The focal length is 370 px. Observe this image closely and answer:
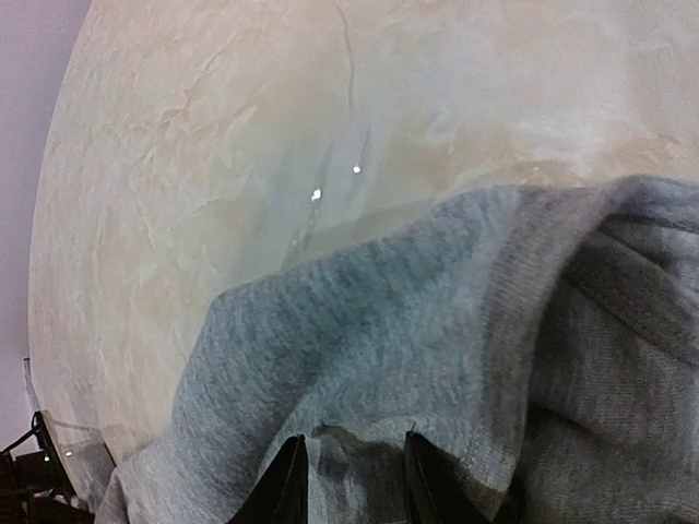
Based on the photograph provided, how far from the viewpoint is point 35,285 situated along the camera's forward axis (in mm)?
379

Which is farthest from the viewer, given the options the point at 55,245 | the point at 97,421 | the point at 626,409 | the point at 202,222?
the point at 55,245

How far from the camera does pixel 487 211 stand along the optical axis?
86 mm

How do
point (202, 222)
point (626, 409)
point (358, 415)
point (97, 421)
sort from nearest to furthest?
point (626, 409), point (358, 415), point (202, 222), point (97, 421)

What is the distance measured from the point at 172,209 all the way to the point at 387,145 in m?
0.11

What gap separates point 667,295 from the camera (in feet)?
0.20

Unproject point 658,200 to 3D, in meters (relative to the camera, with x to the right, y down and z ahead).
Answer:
(0.069, -0.014, 0.063)

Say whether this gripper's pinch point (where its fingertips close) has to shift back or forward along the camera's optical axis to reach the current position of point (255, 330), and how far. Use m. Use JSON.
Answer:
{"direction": "forward", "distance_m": 0.030}

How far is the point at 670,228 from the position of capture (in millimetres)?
63

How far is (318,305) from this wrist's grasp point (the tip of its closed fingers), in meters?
0.04

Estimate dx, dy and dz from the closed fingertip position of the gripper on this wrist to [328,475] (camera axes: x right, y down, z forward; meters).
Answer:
(-0.009, 0.016, 0.012)

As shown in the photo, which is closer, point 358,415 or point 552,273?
point 552,273

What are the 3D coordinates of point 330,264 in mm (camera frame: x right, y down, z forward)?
(-6, 1, 110)

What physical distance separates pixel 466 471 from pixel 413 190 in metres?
0.08

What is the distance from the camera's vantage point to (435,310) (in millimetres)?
95

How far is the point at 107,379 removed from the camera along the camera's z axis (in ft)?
0.71

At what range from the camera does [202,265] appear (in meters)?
0.15

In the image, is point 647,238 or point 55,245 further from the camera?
point 55,245

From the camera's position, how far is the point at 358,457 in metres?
0.10

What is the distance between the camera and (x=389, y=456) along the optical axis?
9.6cm

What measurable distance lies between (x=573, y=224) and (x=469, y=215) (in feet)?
0.09

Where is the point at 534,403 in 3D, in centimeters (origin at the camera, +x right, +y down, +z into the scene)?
(4.5, 3.5, 7.9)

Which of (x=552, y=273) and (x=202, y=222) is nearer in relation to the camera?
(x=552, y=273)

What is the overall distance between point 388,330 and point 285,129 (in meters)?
0.07

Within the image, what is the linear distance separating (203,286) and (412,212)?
9.5 centimetres

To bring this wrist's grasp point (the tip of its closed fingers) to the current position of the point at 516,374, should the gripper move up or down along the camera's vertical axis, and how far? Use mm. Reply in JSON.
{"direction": "up", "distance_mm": 25}
